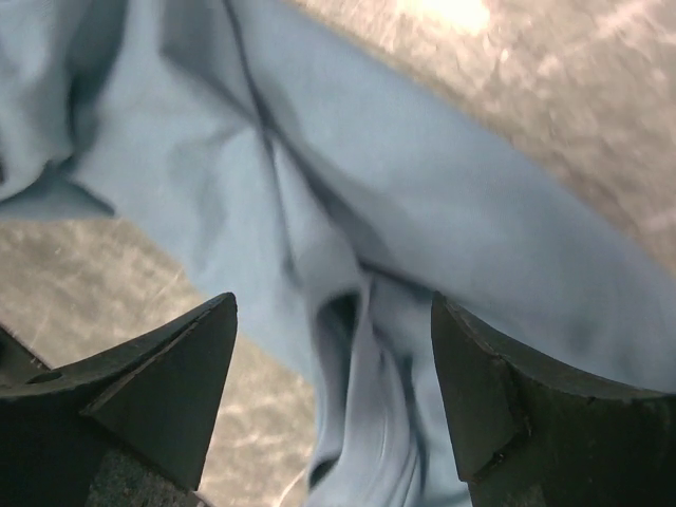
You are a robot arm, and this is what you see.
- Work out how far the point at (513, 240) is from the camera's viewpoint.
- Maybe 17.2 cm.
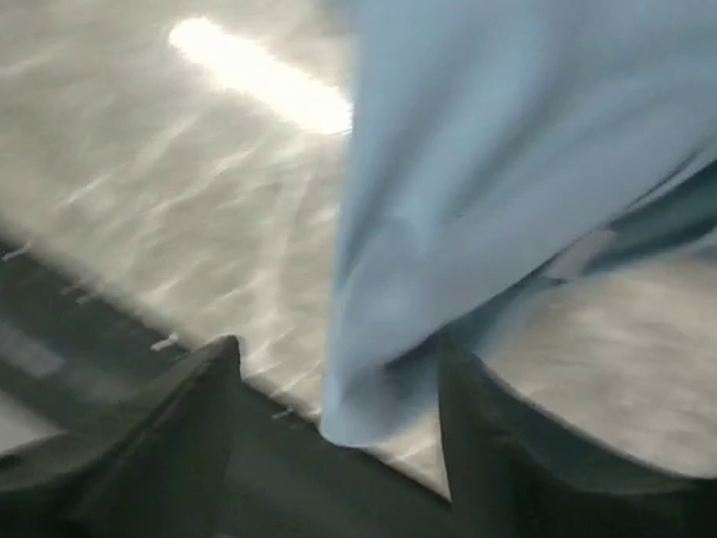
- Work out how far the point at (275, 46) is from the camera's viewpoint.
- Maybe 28.1 cm.
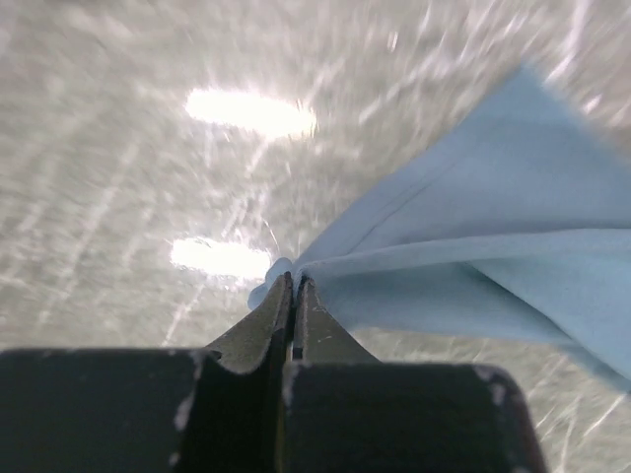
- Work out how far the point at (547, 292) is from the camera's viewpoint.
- Maybe 31.0 cm.
